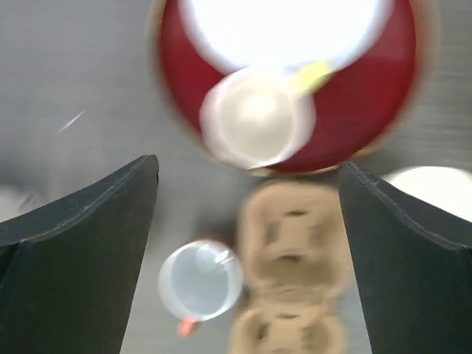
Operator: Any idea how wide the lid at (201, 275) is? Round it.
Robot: 8 cm
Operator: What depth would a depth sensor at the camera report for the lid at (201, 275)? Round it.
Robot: 35 cm
